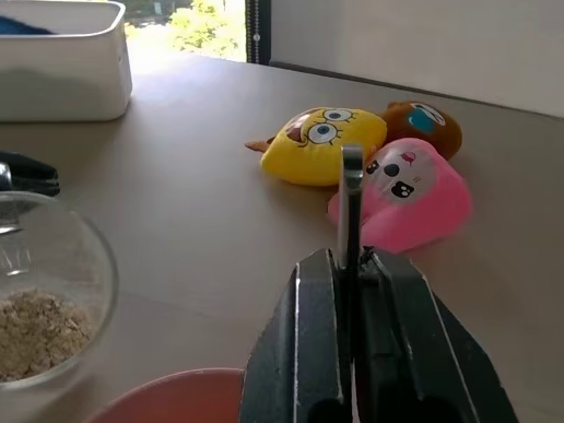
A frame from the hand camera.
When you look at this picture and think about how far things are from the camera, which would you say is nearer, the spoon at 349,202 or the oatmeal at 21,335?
the spoon
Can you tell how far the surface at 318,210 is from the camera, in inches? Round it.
14 in
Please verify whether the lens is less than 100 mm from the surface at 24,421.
nope
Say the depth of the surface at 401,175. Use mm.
313 mm
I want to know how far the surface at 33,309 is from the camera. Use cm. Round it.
27 cm
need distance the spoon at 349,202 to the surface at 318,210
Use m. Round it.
0.29 m
